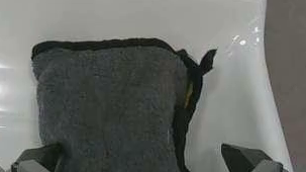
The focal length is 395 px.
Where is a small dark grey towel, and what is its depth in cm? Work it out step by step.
Location: (106, 116)
Edge pixels: (38, 114), (193, 112)
Apparent size = √((193 - 38)² + (114 - 112)²) = 155 px
Real size ≈ 8.5 cm
Distance from the camera = focal length × real size / apparent size = 395 × 8.5 / 155 = 21.7 cm
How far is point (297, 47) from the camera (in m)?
0.32
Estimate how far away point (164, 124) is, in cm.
20.0
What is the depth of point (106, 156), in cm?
19.2
